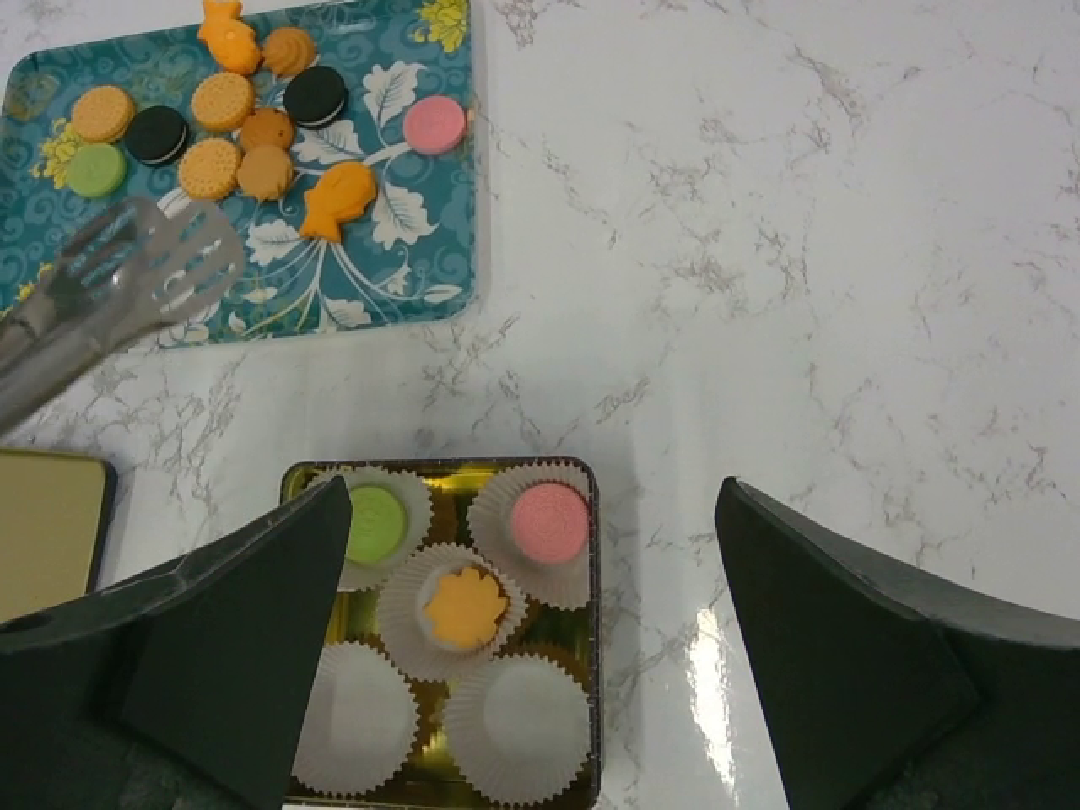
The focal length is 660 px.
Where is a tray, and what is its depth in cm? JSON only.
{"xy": [399, 269], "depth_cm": 43.6}
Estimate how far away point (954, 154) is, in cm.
40.4
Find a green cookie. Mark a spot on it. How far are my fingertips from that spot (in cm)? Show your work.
Where the fingertips would meet: pixel (528, 499), depth ~ 14.9 cm
Green cookie: pixel (380, 522), depth ~ 38.4 cm
Ahead = object depth - fingertip depth = 38.4 - 14.9 = 23.5 cm
Right of the fingertips ~ -8.9 cm
Down from the fingertips ~ 4.6 cm
Straight-line distance = sqrt(ahead**2 + right**2 + down**2) = sqrt(23.5**2 + (-8.9)**2 + 4.6**2) = 25.5 cm
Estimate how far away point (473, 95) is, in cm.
46.0
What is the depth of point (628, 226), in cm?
42.3
